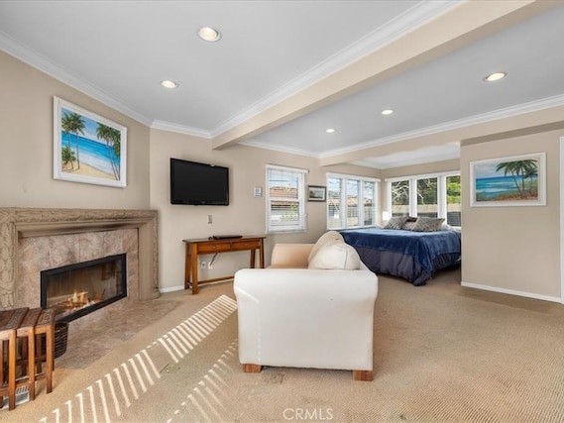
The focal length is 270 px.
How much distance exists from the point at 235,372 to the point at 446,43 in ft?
8.31

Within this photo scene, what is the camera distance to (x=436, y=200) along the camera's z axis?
20.2 feet

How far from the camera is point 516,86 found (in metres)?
2.57

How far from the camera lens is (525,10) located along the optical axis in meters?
1.35

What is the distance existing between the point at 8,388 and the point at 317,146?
4695mm

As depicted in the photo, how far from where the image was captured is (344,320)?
1.69 m

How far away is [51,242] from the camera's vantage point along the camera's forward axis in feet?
7.75

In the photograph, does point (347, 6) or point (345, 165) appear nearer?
point (347, 6)

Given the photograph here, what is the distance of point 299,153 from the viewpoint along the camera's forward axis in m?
5.30

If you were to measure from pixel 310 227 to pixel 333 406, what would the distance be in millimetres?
4072

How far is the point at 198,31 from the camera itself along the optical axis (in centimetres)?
185

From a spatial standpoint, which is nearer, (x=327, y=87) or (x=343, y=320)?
(x=343, y=320)

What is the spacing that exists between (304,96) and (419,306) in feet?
8.79

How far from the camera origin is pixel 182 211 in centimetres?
392

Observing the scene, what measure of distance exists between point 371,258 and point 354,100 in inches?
114

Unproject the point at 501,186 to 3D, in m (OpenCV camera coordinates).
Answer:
(3.00, -0.34, 3.60)

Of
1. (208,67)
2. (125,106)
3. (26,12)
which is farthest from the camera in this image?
(125,106)

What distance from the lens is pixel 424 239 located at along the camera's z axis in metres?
4.16

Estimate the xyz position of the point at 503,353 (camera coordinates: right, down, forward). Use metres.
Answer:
(1.73, 1.11, 2.06)

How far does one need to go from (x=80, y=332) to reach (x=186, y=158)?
7.94ft

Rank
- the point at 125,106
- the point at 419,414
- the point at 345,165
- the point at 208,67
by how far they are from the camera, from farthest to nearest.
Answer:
the point at 345,165, the point at 125,106, the point at 208,67, the point at 419,414

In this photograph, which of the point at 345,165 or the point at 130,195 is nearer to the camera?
the point at 130,195

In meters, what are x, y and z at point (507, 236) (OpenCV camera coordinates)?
(3.05, 0.34, 3.55)
